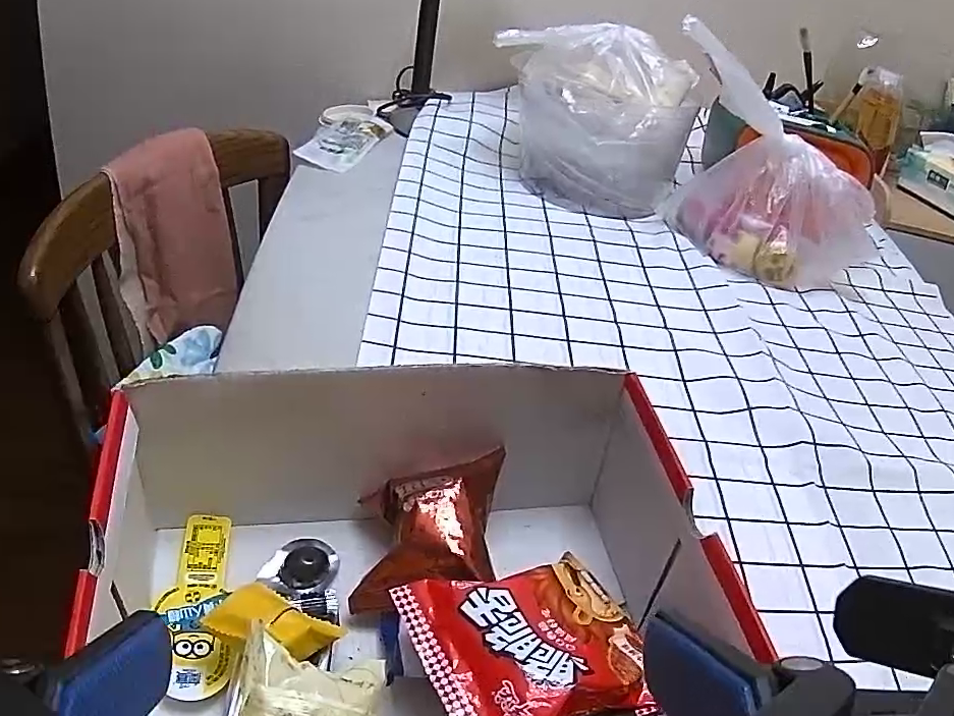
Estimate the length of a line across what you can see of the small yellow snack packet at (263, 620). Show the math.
Real size ≈ 5.5 cm
Edges: (220, 601), (324, 647)
Apparent size = √((324 − 220)² + (647 − 601)²) = 114 px
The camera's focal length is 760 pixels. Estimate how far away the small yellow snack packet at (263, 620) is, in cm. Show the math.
Distance = focal length × real size ÷ apparent size = 760 × 5.5 ÷ 114 = 36.7 cm
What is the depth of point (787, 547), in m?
0.464
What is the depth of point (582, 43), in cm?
77.1
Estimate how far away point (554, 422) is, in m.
0.431
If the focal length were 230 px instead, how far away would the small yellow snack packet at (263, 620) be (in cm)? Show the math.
Distance = focal length × real size ÷ apparent size = 230 × 5.5 ÷ 114 = 11.1 cm
